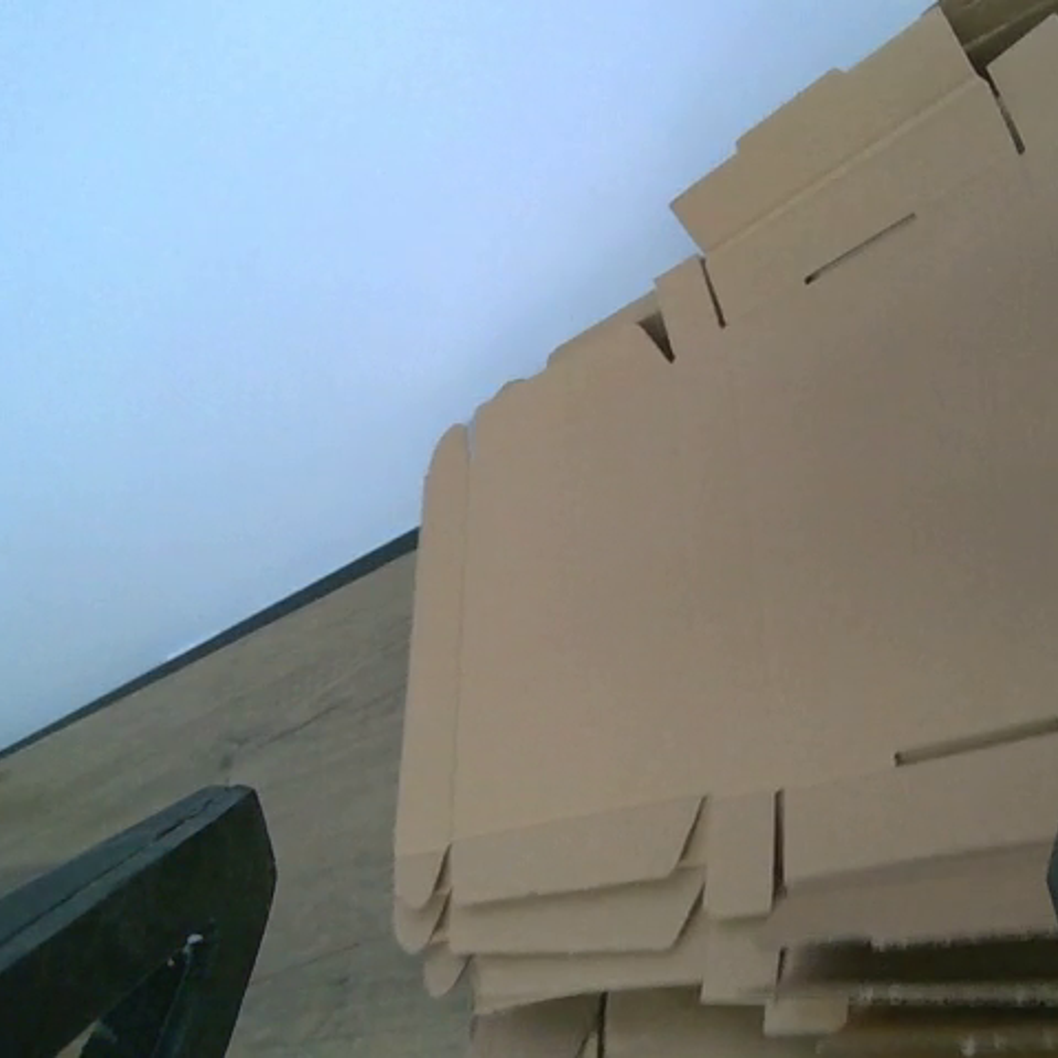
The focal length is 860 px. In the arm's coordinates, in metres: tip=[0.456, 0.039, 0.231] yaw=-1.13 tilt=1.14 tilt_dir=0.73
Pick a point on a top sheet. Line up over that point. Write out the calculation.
Top sheet: at (829, 554)
Where the gripper would land: (1019, 1005)
Offset right in the image ≈ -0.035 m
Offset up in the image ≈ 0.149 m
Image right, in the arm's axes = (cos(yaw), sin(yaw)) = (cos(-1.13), sin(-1.13)) = (0.427, -0.904)
Image up, in the arm's axes = (-sin(yaw), cos(yaw)) = (0.904, 0.427)
Move = offset right × image right + offset up × image up = -0.035 × (0.427, -0.904) + 0.149 × (0.904, 0.427) = (0.120, 0.095) m
Goal = tip + move = (0.456, 0.039) + (0.120, 0.095) = (0.576, 0.134) m
Length of the move = √(0.120² + 0.095²) = 0.153 m
Already lined up (within 0.02 m)? 0.153 ≥ 0.02, so no
